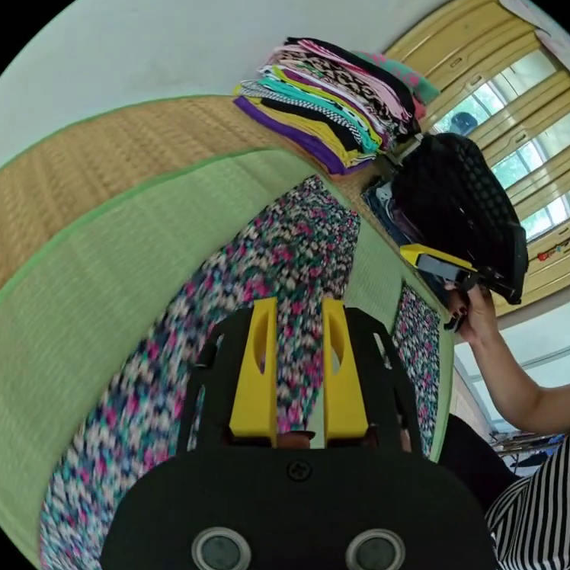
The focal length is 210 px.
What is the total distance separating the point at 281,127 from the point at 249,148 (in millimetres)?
136

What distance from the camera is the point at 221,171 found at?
387 millimetres

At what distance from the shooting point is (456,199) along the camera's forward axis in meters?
0.402

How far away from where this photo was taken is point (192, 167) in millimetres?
360

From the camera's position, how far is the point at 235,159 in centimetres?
41.7

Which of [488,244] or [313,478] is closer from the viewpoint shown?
[313,478]

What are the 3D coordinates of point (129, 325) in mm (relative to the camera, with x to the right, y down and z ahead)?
(-181, 42, 212)

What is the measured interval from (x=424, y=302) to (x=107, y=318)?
0.688 meters

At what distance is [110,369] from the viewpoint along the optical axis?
0.180 metres

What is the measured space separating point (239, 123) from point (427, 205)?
1.776 feet

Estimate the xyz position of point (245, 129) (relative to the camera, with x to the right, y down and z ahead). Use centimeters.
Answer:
(-10.9, -41.8, 49.6)

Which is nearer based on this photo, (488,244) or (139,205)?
(139,205)

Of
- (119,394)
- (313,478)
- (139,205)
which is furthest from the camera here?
(139,205)

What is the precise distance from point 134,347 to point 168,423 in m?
0.092

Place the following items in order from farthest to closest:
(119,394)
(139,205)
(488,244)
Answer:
(488,244) → (139,205) → (119,394)

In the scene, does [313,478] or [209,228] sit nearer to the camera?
[313,478]

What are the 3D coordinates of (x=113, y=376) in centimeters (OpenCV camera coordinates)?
(-18.9, 9.2, 17.8)

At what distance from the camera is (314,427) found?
0.821 feet

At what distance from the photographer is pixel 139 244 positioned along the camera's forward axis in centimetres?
25.8

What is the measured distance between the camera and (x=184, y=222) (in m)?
0.305

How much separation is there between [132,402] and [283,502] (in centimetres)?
22.6

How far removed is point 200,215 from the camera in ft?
1.066

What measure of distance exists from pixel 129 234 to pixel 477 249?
0.736 meters
